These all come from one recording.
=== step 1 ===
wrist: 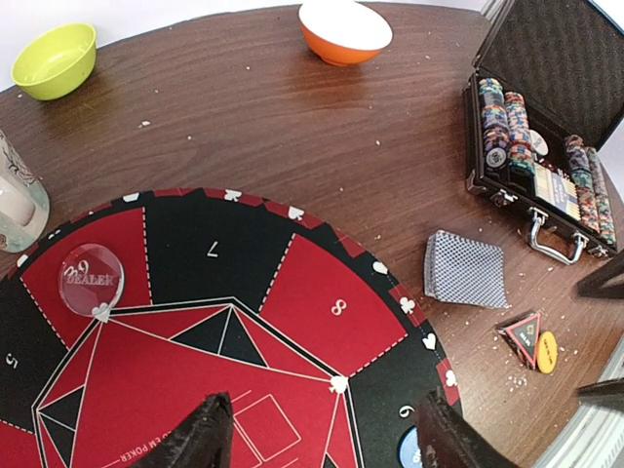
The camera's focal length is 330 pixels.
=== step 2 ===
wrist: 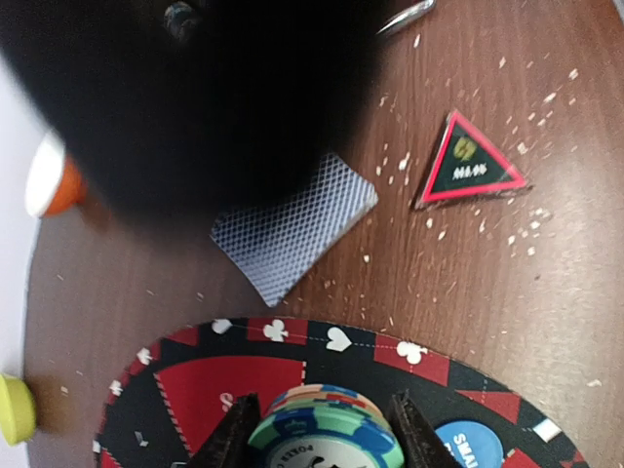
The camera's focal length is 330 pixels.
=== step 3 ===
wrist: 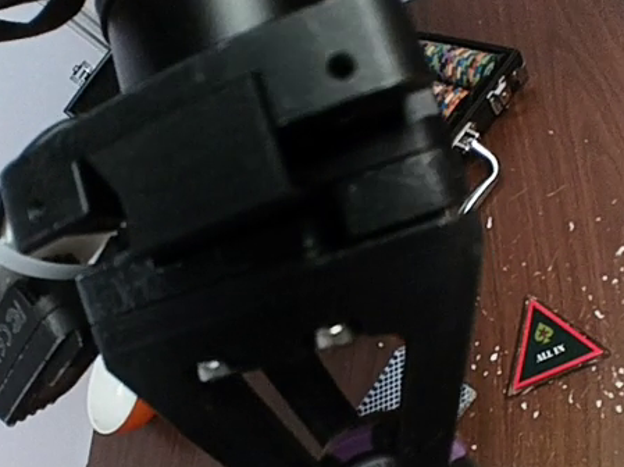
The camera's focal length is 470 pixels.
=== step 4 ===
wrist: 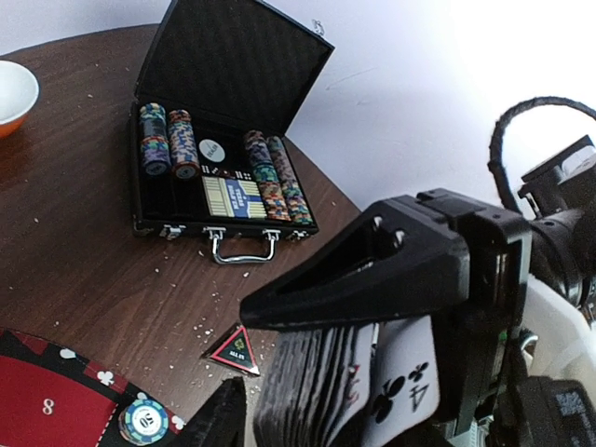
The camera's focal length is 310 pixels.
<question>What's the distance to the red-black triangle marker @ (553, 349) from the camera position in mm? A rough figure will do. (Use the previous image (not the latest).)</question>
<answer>It's 254 mm away.</answer>
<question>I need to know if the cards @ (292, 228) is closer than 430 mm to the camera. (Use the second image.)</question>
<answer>Yep</answer>
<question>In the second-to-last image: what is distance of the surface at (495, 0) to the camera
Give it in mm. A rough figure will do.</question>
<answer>About 456 mm.</answer>
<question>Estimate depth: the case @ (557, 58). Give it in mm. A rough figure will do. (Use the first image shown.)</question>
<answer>Close to 357 mm.</answer>
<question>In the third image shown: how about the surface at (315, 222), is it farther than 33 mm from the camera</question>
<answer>Yep</answer>
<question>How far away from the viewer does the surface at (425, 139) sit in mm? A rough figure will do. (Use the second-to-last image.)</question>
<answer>It's 59 mm away.</answer>
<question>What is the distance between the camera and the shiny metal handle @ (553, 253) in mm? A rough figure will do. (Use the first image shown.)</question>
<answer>Its depth is about 348 mm.</answer>
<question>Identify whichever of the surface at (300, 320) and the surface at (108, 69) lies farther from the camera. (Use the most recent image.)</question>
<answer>The surface at (108, 69) is further.</answer>
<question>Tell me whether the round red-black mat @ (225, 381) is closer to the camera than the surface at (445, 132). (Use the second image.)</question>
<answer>Nope</answer>
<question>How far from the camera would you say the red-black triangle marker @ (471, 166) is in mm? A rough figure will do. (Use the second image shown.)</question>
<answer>Approximately 167 mm.</answer>
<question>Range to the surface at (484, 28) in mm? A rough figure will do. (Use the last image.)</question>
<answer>458 mm, roughly.</answer>
